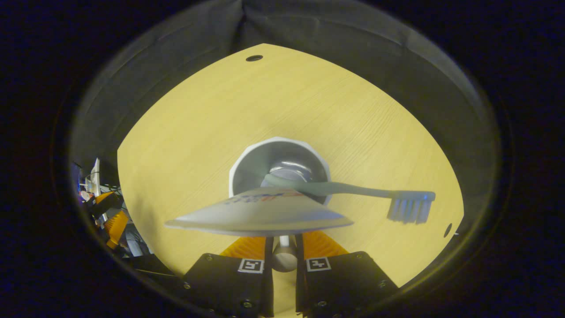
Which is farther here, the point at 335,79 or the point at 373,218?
the point at 335,79

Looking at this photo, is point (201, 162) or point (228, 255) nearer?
point (228, 255)

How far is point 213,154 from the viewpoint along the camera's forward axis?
229 mm

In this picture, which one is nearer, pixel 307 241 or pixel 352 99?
pixel 307 241

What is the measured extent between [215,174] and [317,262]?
21.1 cm

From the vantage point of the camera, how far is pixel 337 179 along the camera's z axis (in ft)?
0.685

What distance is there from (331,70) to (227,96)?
28.4cm

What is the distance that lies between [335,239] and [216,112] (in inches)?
13.66

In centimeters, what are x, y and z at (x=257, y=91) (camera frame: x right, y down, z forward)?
(-5.7, -17.7, 27.0)

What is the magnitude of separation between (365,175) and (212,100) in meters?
0.359

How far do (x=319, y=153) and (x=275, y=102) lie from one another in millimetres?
143

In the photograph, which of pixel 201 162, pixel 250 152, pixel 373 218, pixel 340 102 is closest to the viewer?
pixel 250 152

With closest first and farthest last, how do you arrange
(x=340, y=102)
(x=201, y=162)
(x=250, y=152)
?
(x=250, y=152), (x=201, y=162), (x=340, y=102)

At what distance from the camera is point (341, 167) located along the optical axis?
8.41 inches

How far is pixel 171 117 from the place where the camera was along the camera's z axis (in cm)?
26.9

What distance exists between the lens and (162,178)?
8.62 inches

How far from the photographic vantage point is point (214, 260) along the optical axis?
0.057m

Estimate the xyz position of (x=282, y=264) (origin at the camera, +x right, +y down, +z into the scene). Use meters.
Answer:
(0.000, 0.081, 0.075)

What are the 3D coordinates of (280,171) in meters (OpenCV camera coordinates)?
(-0.003, 0.012, 0.172)

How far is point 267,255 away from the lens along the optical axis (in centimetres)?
7.3

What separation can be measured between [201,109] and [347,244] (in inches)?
16.41

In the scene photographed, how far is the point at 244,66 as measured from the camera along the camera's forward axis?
1.020 ft

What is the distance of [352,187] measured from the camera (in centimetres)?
19.6
